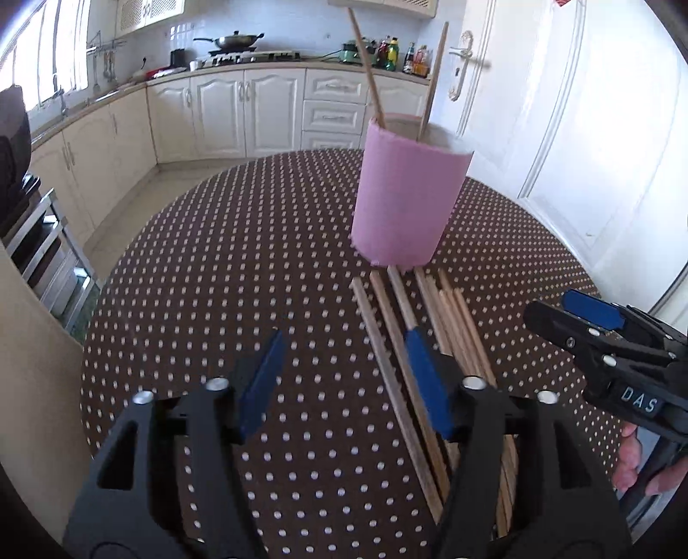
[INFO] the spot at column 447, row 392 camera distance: 71 millimetres.
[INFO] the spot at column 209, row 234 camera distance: 224 millimetres.
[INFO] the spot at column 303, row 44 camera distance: 1503 millimetres.
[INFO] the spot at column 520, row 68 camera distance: 379 millimetres.
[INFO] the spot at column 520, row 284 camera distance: 228 millimetres.
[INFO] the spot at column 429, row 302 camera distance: 195 millimetres.
